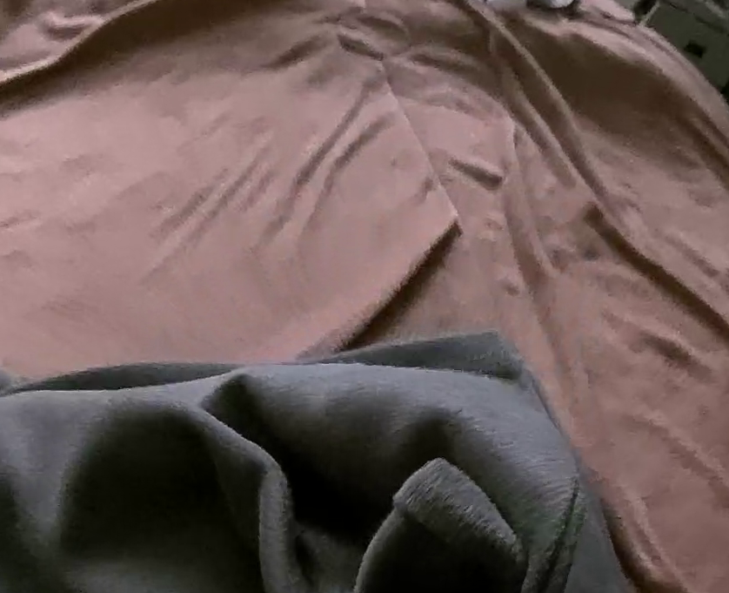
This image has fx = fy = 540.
Which is nearer to the camera, would you say: the bed sheet located at column 192, row 189 or the grey garment located at column 88, row 520? Answer: grey garment
Report the depth value at pixel column 611, row 195. Use centimeters. Answer: 31.8
Is pixel column 682, row 576 nearer to the point the photo was taken from than pixel column 217, row 474? Yes or no? Answer: No
depth from camera for pixel column 362, row 134
Use centimeters. Answer: 30.4
